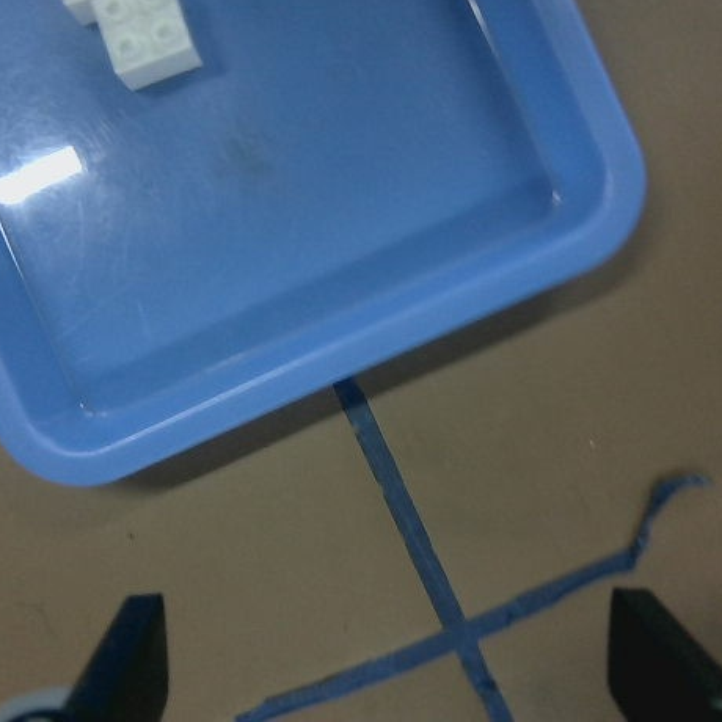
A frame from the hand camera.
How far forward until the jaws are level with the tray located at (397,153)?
155 millimetres
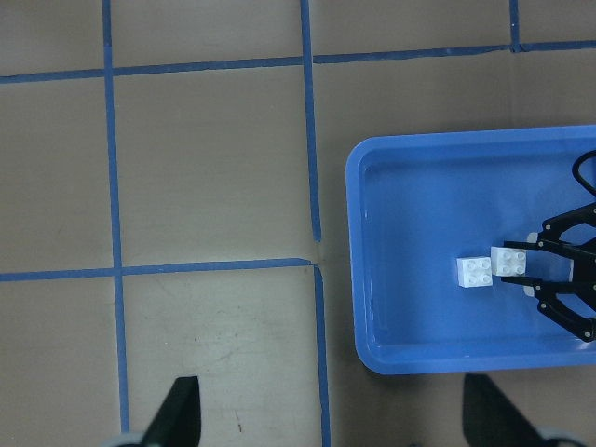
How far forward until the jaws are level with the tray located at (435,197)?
357 millimetres
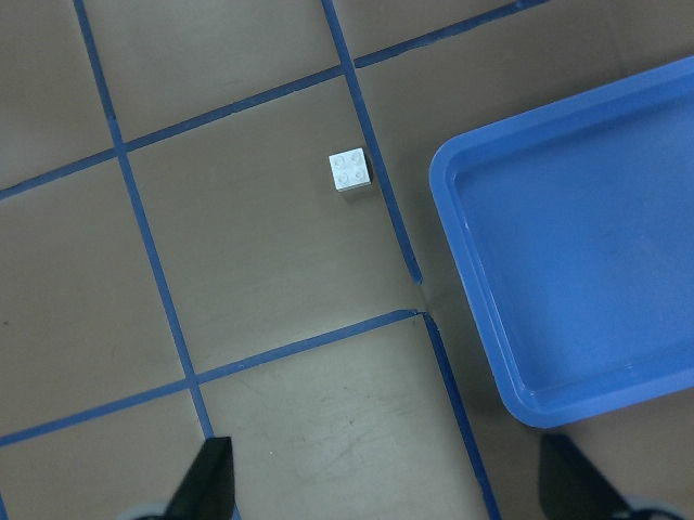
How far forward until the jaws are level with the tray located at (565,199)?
283 millimetres
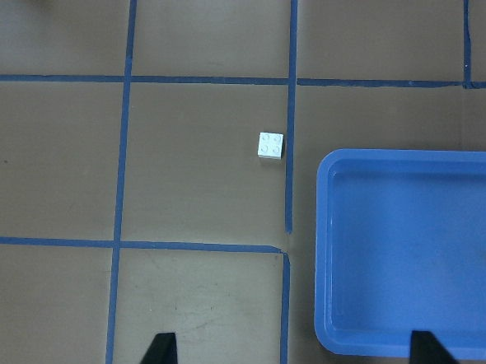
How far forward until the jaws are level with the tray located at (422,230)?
362 millimetres
